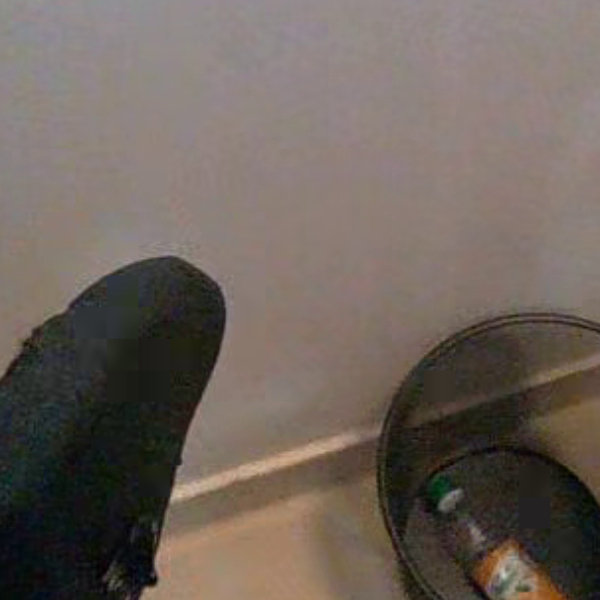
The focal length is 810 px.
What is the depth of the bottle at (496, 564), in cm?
71.4
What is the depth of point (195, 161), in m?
0.382
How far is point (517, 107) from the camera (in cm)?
43.9
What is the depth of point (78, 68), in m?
0.320
